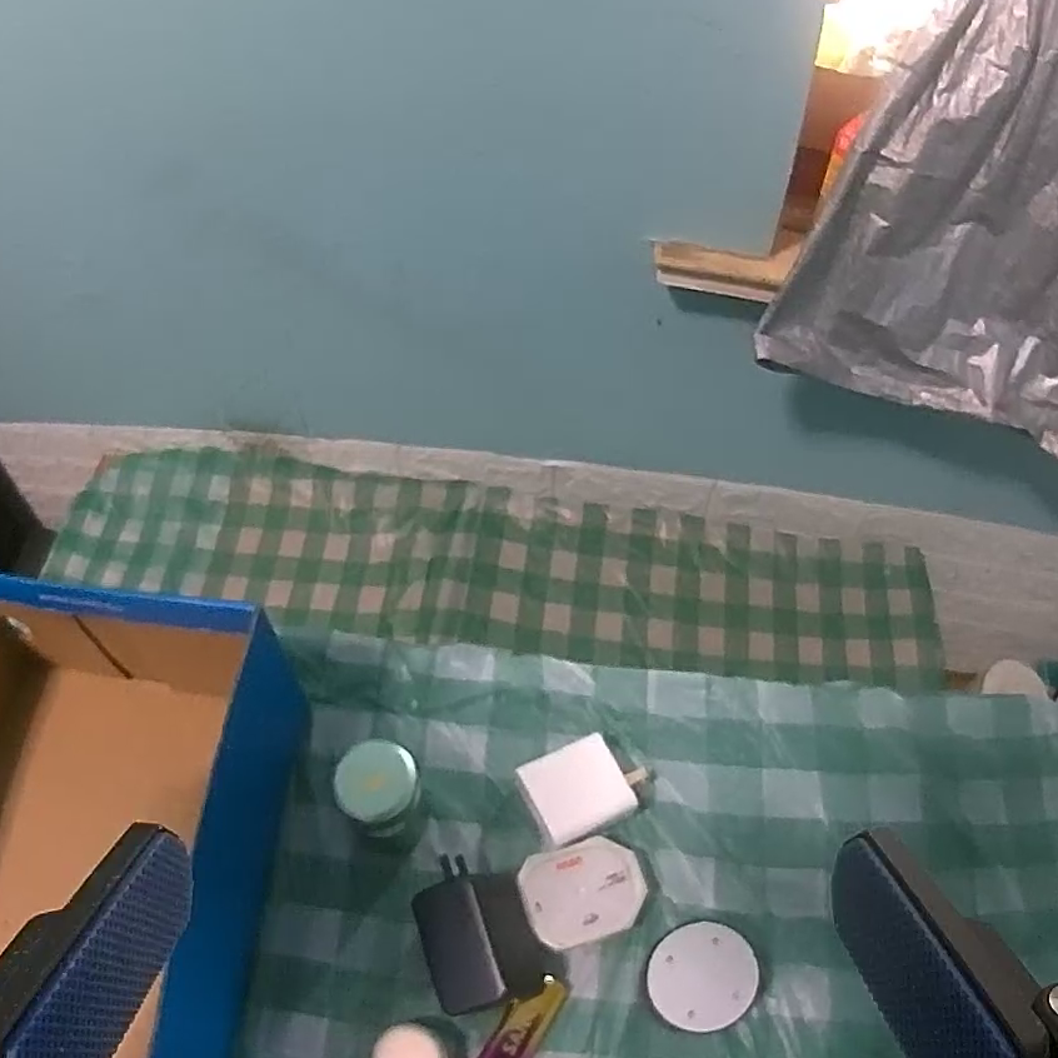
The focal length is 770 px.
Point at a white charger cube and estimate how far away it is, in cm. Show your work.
Pixel: (569, 787)
Edge pixels: (531, 813), (622, 768)
Apparent span = sqrt((622 - 531)^2 + (813 - 768)^2) = 102 px
Real span: about 5.4 cm
Depth = focal length * real span / apparent span = 770 * 5.4 / 102 = 40.8 cm
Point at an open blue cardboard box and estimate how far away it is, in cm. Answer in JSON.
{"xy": [224, 884], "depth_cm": 32.5}
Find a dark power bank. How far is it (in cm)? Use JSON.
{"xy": [460, 942], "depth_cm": 33.8}
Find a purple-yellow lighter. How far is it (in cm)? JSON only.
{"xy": [512, 1047], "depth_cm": 34.0}
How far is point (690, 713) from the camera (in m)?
0.447
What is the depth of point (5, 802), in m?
0.407
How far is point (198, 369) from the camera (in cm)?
86.1
